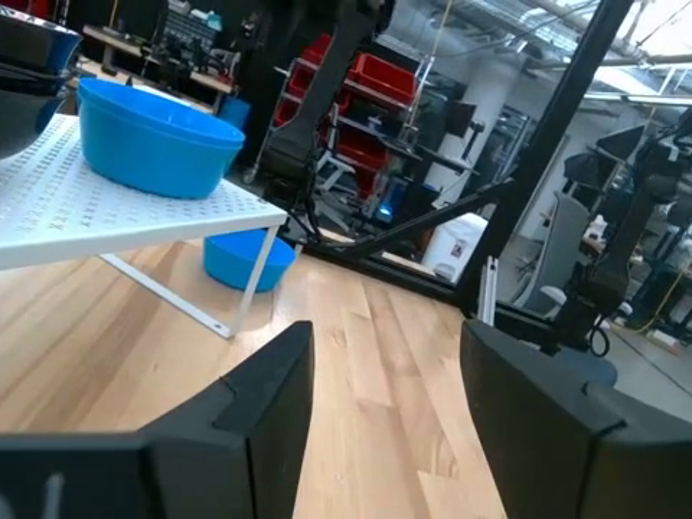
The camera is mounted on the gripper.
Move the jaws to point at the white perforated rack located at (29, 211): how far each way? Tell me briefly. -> Slide 6.7 in left and 0.0 in up.
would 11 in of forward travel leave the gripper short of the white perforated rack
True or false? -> False
